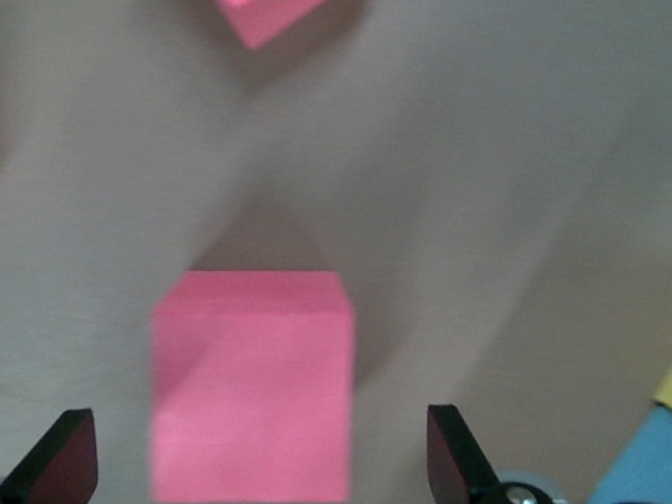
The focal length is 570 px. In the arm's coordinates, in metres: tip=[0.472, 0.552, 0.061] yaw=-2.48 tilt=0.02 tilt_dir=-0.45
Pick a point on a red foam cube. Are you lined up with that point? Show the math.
Red foam cube: at (253, 385)
Where the gripper would land: (261, 414)
Error right in the picture ≈ -0.002 m
Error up in the picture ≈ 0.009 m
Picture right, in the arm's axes = (cos(yaw), sin(yaw)) = (cos(-2.48), sin(-2.48)) = (-0.789, -0.614)
Picture up, in the arm's axes = (-sin(yaw), cos(yaw)) = (0.614, -0.789)
Move = error right × picture right + error up × picture up = -0.002 × (-0.789, -0.614) + 0.009 × (0.614, -0.789) = (0.007, -0.006) m
Target = tip + move = (0.472, 0.552) + (0.007, -0.006) = (0.479, 0.546) m
Length of the move = √(0.007² + (-0.006)²) = 0.009 m
Lined up (within 0.02 m)? 0.009 < 0.02, so yes
